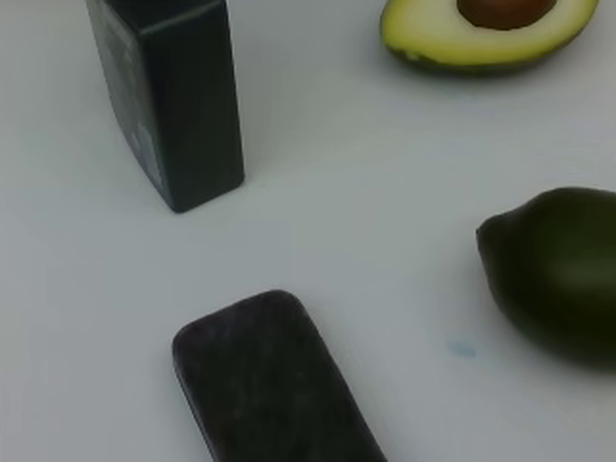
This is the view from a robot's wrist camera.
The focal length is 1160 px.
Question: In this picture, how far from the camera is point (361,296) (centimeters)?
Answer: About 44.4 cm.

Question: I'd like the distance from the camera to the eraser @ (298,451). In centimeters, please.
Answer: About 39.2 cm.

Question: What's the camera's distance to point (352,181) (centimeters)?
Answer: About 47.3 cm.

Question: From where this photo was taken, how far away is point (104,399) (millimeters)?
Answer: About 422 mm.

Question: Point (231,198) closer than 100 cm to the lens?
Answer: Yes.

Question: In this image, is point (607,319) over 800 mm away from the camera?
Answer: No.

